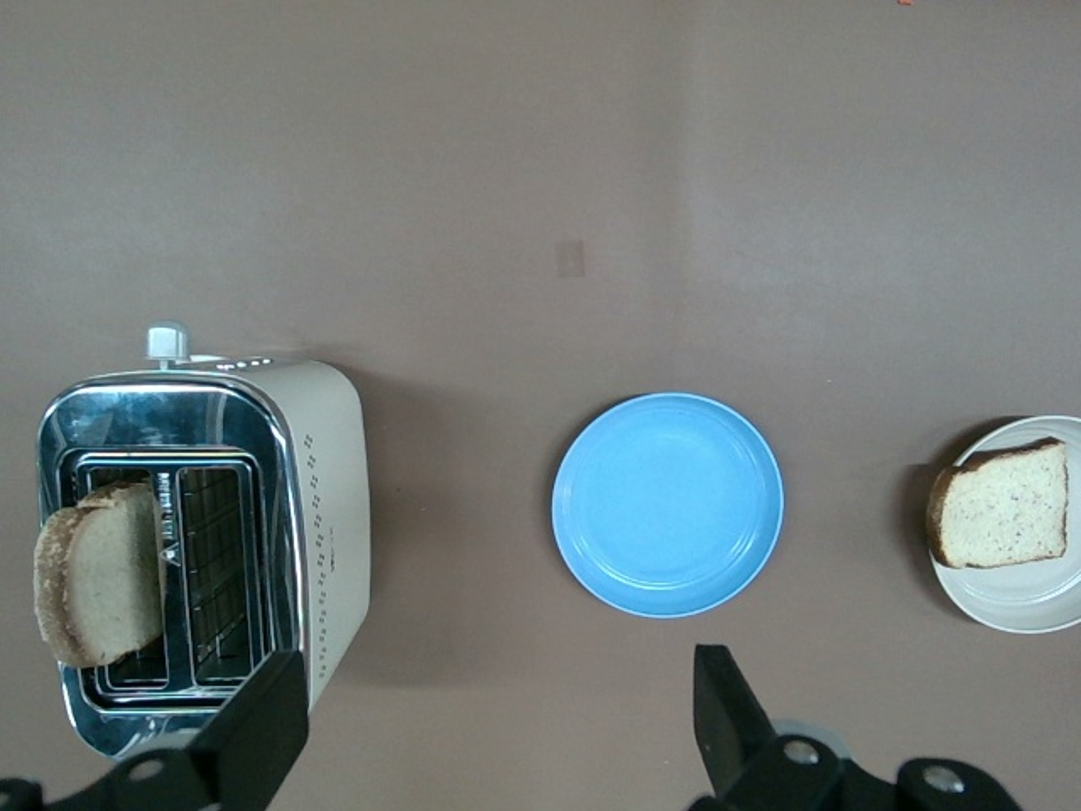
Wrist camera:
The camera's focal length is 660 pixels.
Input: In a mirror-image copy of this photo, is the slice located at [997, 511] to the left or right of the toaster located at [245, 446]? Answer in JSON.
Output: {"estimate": "left"}
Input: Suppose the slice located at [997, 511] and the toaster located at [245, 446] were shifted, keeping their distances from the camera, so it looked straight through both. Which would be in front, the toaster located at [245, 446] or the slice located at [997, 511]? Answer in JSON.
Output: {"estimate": "the toaster"}
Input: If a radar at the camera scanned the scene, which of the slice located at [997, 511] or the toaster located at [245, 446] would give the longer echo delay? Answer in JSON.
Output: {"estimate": "the slice"}
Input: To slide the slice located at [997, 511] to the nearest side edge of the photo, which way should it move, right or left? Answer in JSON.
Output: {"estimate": "right"}
